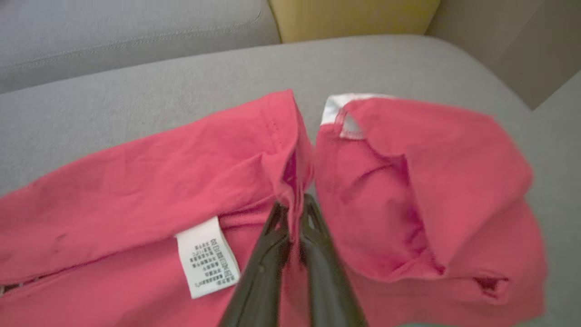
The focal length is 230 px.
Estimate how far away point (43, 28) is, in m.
0.381
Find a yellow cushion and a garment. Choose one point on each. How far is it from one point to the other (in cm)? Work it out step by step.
Yellow cushion: at (311, 19), depth ≈ 40.6 cm
Garment: at (424, 174), depth ≈ 14.2 cm
Offset in the image plane ≈ 27.1 cm
Depth offset = 40.6 − 14.2 = 26.4 cm
Total distance = √(offset in the image plane² + depth offset²) = √(27.1² + 26.4²) = 37.8 cm
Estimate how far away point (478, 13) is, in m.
0.355
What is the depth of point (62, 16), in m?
0.394
